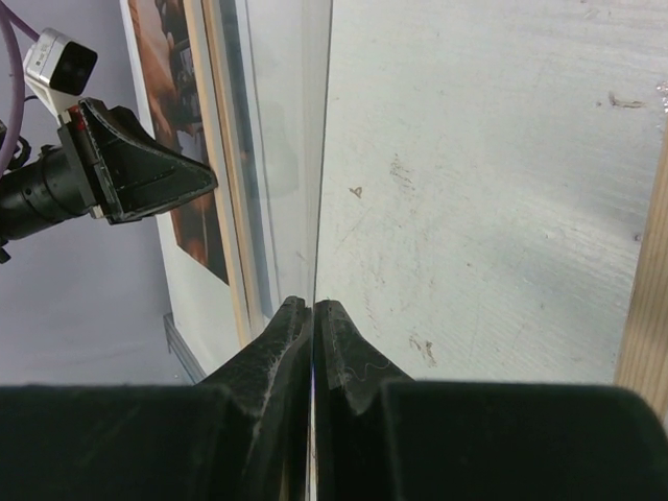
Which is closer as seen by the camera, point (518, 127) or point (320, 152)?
point (518, 127)

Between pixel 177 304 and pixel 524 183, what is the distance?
2.088ft

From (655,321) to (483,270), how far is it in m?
0.068

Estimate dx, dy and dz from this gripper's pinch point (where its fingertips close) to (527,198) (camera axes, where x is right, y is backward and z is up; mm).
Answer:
(81, -25, 38)

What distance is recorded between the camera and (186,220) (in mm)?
543

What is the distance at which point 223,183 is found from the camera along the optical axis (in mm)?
374

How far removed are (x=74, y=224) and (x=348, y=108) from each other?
1.816 ft

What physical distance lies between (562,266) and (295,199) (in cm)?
18.7

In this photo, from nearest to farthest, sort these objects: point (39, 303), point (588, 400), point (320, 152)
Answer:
point (588, 400) → point (320, 152) → point (39, 303)

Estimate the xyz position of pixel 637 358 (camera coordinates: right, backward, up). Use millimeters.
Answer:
(102, -153, -36)

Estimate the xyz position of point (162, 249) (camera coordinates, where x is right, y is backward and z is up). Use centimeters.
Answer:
(-26.7, -69.4, 0.1)

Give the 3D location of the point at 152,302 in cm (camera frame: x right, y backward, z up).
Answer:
(-31.6, -77.9, -9.0)

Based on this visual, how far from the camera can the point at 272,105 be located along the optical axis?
30.5 cm

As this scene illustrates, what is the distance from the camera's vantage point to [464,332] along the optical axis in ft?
0.721

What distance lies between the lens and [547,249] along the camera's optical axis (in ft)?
0.567

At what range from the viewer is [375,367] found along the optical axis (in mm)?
87

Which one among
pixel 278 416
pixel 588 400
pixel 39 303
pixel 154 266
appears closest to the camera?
pixel 588 400

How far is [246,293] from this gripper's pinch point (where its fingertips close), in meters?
0.268

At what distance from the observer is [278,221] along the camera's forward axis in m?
0.346

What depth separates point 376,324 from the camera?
27.8 cm

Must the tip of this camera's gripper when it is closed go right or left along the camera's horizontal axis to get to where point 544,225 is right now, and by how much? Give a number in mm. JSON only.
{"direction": "right", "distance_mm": 86}

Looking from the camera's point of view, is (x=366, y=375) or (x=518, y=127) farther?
(x=518, y=127)

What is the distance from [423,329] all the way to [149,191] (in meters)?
0.252

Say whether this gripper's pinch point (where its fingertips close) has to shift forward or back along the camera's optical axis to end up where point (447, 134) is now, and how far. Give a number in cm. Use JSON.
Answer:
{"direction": "forward", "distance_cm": 4.6}

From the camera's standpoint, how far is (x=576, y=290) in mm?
168

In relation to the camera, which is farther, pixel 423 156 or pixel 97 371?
pixel 97 371

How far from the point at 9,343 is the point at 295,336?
738mm
